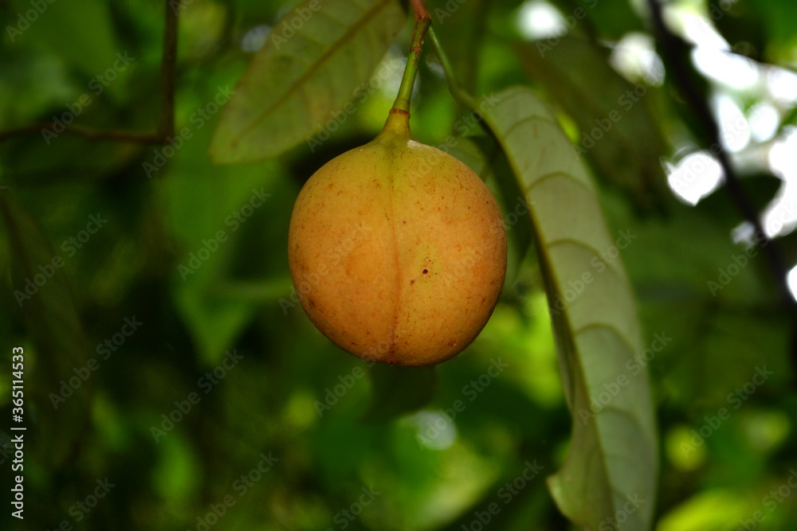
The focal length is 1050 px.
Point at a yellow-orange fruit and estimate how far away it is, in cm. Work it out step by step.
Position in the image: (398, 249)
Endpoints: (371, 142), (426, 364)
Size in pixels = √((426 - 371)² + (364 - 142)²) = 229 px
Actual size ≈ 5.7 cm
Distance from the camera = focal length × actual size / size in pixels = 1050 × 5.7 / 229 = 26.1 cm
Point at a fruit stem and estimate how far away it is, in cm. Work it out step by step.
Position in the image: (410, 67)
Endpoints: (399, 114), (423, 13)
Size in pixels = √((423 - 399)² + (114 - 13)²) = 104 px
Actual size ≈ 2.7 cm
Distance from the camera = focal length × actual size / size in pixels = 1050 × 2.7 / 104 = 27.3 cm
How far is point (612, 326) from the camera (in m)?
0.28
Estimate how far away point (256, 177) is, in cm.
38.4
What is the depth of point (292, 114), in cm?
27.5
